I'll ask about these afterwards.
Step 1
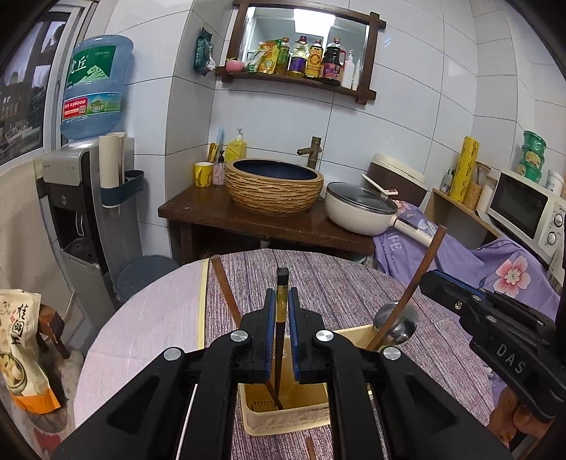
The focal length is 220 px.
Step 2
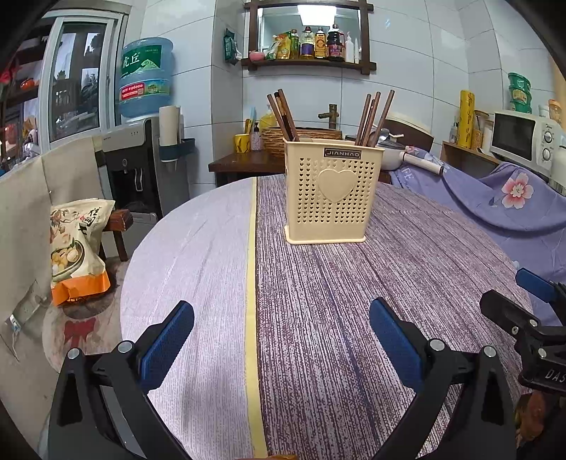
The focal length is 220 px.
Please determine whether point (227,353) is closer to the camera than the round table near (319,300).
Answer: yes
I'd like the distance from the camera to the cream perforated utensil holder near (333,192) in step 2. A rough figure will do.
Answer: 12 inches
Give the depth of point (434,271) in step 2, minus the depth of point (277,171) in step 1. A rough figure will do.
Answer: -27 inches
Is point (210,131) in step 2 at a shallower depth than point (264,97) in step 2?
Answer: yes
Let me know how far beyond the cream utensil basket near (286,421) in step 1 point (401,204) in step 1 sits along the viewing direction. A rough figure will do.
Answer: 26 inches
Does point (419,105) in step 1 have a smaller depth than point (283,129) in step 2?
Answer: no
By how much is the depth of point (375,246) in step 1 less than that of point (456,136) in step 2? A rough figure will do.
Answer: 7 inches
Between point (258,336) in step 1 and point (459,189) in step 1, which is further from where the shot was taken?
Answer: point (459,189) in step 1
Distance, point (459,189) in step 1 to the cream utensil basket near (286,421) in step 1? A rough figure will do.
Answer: 48 inches
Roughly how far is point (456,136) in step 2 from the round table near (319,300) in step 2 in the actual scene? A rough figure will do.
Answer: 54 inches
